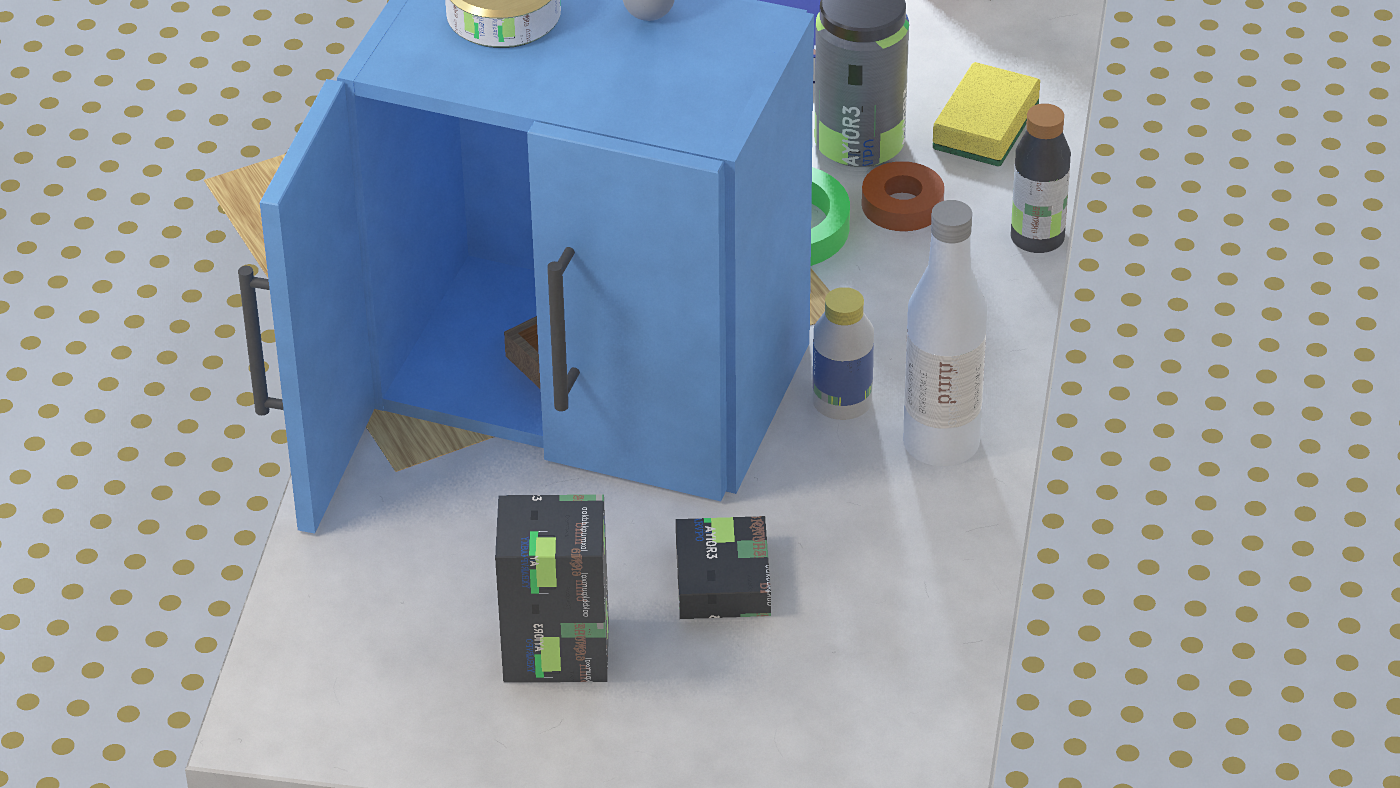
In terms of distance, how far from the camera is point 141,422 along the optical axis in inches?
163.50

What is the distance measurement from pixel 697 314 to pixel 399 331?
30.9 cm

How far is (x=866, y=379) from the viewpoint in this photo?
9.615 ft

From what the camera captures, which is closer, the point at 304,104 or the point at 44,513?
the point at 44,513

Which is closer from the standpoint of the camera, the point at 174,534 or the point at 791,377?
the point at 791,377

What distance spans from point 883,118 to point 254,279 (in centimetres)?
64.7

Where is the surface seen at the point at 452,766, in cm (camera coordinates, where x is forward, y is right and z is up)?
(268.6, -17.7, -26.7)

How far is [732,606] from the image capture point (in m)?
2.783

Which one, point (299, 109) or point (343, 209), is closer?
point (343, 209)

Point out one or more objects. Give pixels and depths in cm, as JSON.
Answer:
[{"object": "jar", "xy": [861, 80], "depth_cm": 310.8}, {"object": "bottle", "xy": [945, 346], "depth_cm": 282.4}]

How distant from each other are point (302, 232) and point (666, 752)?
45.6 cm

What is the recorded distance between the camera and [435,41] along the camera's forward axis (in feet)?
9.093

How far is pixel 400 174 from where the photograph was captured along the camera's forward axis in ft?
9.442

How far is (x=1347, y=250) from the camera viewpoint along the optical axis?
14.264 ft

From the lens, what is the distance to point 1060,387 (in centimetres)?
418.0

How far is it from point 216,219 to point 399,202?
5.107 ft

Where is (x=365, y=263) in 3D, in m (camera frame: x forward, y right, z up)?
(2.858, -0.255, 0.099)

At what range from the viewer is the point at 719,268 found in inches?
107.02
